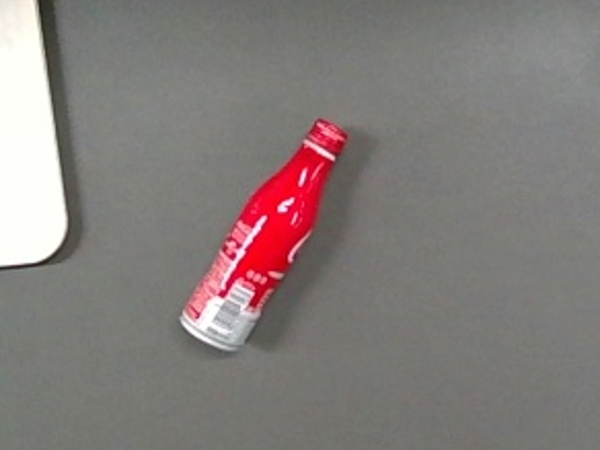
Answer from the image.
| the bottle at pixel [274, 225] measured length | 18.7 centimetres |
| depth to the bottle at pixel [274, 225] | 58.0 centimetres |
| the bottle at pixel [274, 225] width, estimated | 4.8 centimetres |
